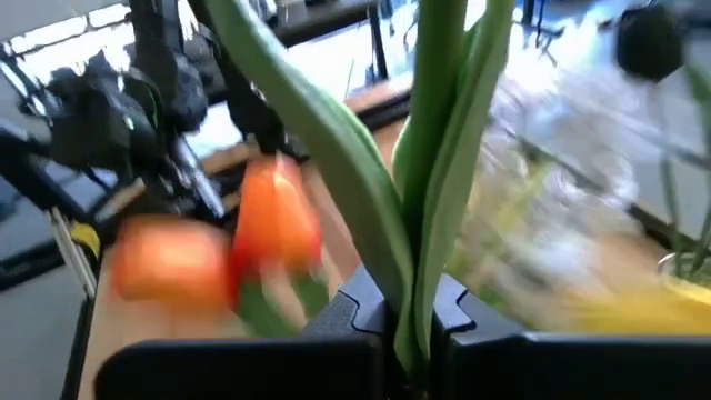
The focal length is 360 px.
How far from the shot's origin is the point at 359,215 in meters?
0.072

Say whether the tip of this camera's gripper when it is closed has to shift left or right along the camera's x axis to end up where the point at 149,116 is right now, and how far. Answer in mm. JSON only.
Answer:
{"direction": "left", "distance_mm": 207}

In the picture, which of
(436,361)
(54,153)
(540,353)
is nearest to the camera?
(540,353)

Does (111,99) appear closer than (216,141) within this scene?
Yes

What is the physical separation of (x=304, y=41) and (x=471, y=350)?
3.435 ft

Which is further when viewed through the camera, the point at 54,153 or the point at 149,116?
the point at 149,116

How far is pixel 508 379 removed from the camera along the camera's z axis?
4.0 centimetres

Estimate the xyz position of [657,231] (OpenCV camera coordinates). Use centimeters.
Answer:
(37.7, 3.9, 45.7)

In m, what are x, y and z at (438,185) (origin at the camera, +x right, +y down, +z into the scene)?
(0.015, -0.003, 0.070)

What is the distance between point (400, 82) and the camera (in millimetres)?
879

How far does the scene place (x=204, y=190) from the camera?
0.354 meters

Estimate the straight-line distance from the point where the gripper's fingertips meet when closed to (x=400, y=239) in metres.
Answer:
0.039

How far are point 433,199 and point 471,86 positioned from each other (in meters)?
0.022

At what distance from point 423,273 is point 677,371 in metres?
0.041

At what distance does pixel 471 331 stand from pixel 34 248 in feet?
2.822

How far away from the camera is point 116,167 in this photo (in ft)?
0.983

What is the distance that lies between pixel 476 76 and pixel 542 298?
0.432m

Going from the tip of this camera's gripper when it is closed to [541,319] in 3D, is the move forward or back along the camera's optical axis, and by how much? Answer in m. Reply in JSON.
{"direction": "forward", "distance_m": 0.299}

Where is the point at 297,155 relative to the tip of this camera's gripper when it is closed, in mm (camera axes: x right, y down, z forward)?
(-138, -109, 604)

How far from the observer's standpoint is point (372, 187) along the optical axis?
0.070 m

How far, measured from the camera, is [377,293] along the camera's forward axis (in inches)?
2.94

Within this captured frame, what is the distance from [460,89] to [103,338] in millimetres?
626

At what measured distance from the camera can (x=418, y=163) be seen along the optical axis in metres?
0.073

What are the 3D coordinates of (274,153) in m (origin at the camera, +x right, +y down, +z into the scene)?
(-0.165, -0.090, 0.686)

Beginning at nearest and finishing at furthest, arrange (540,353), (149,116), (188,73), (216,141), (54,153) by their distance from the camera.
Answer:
1. (540,353)
2. (54,153)
3. (149,116)
4. (188,73)
5. (216,141)

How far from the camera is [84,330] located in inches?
20.75
